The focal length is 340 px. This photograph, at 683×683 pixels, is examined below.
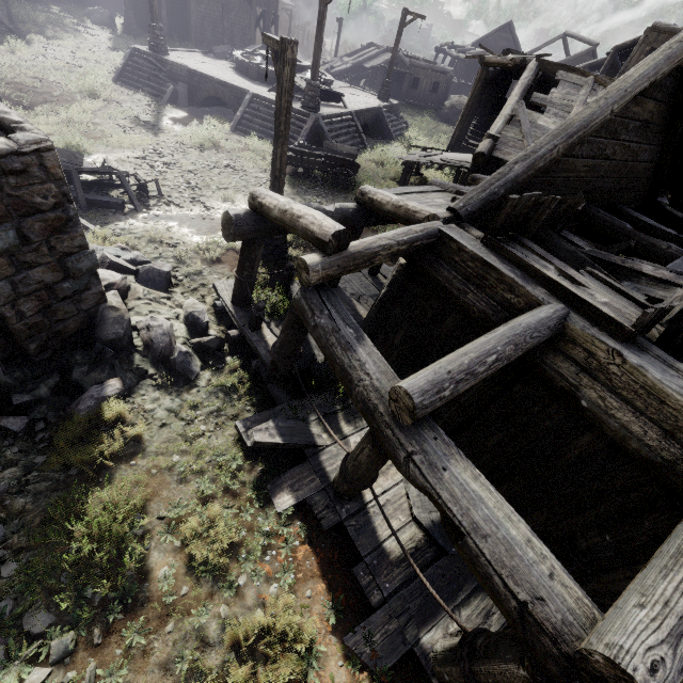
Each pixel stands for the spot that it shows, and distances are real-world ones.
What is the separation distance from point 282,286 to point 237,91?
604 inches

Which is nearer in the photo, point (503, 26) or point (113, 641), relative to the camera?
point (113, 641)

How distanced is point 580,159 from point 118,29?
3904 centimetres

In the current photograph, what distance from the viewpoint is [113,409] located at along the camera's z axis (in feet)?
16.8

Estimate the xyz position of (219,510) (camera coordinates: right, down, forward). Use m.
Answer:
(-1.62, 2.24, 4.52)

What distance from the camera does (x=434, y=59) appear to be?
142 ft

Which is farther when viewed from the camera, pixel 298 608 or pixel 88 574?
pixel 298 608

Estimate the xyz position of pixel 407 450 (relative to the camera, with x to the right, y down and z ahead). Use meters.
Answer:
(0.66, 1.11, 3.46)

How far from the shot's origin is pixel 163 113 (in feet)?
54.9

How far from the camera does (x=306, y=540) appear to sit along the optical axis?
15.2ft

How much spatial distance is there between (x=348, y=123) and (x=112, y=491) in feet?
65.9

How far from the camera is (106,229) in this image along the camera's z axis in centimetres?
868

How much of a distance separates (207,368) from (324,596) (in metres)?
4.17

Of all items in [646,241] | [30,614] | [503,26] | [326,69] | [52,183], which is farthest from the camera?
[503,26]

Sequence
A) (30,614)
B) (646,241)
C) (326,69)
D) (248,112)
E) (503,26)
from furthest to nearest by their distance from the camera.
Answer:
(503,26) > (326,69) > (248,112) > (646,241) > (30,614)

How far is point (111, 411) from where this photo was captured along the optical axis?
5066mm

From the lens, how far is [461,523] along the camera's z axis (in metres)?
3.01

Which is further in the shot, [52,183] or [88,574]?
[52,183]

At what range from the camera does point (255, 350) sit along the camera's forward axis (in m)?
6.65

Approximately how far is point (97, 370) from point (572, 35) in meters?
49.8

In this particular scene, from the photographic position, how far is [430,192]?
7719mm

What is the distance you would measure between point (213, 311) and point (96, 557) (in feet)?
16.9

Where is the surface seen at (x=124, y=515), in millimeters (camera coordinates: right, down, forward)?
(-2648, 2128, 4164)
